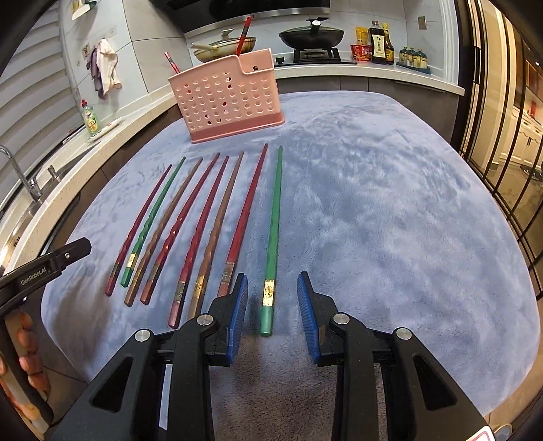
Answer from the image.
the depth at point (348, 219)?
17.1 cm.
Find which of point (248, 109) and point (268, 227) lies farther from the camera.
Point (248, 109).
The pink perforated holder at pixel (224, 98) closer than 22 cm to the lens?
No.
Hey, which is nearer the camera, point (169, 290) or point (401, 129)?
Point (169, 290).
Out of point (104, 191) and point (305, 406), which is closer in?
Point (305, 406).
